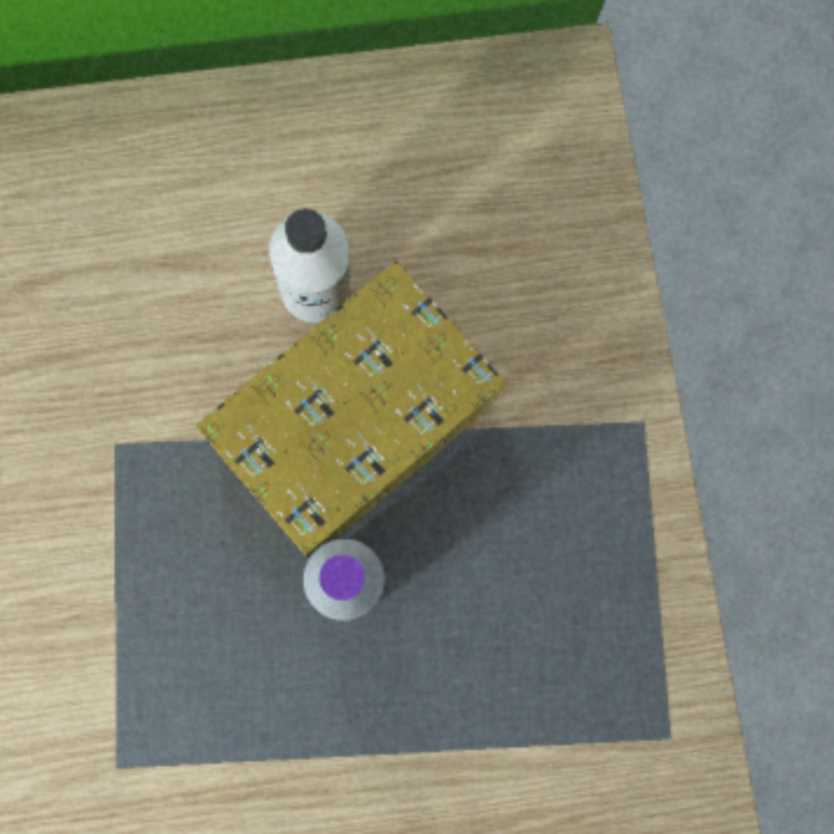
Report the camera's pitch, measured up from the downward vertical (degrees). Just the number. 11
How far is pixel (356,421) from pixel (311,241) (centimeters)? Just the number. 13.7
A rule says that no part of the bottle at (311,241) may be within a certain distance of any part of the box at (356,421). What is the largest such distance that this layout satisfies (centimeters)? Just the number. 1.7
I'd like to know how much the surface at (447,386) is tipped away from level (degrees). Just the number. 0
